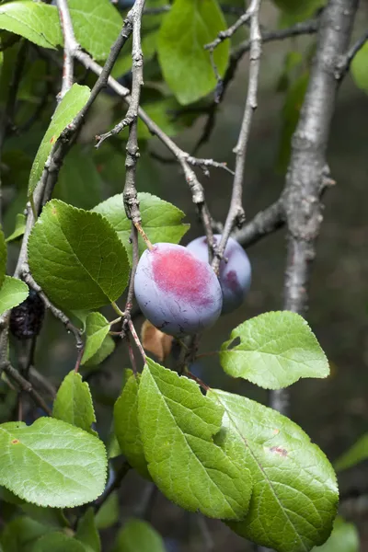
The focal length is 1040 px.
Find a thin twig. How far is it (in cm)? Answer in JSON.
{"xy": [159, 135], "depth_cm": 47.1}
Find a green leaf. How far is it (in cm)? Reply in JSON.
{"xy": [188, 445], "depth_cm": 40.4}
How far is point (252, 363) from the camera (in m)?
0.436
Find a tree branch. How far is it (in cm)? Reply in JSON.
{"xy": [261, 224], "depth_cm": 59.5}
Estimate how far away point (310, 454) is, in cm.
42.1
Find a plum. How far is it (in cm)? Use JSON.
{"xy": [177, 290], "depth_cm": 41.8}
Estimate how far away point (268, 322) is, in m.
0.438
